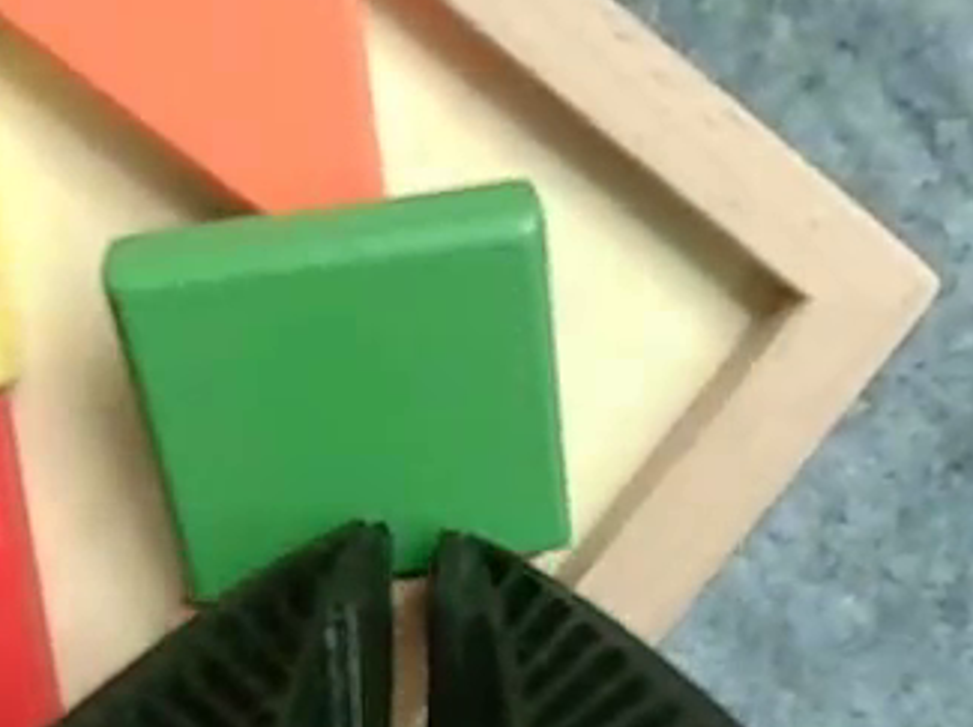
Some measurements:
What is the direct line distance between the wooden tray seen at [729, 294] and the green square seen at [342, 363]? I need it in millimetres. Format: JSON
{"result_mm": 40}
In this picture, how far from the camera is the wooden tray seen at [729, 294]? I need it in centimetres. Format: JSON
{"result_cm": 13.1}
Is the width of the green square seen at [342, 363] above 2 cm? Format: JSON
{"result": true}
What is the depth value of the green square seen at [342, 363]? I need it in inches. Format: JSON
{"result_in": 4.4}
